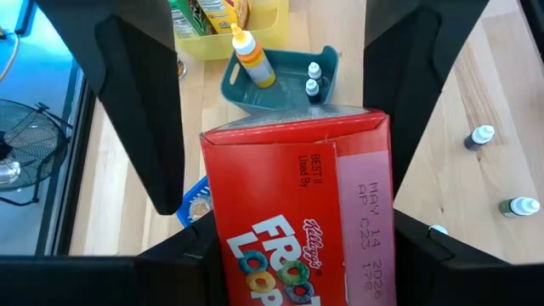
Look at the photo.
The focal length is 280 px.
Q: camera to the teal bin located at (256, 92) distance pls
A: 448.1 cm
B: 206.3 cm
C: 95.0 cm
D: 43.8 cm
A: D
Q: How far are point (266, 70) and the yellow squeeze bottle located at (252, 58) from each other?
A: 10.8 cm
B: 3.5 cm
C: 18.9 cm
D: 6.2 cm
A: B
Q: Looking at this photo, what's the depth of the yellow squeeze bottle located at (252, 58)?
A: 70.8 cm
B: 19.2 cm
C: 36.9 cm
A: C
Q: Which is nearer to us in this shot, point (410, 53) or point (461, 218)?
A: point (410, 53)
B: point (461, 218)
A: A
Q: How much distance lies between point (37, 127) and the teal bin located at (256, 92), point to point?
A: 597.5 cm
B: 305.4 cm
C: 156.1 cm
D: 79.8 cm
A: C
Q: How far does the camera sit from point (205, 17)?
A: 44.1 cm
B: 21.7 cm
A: A
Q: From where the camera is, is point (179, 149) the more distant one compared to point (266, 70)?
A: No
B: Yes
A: A
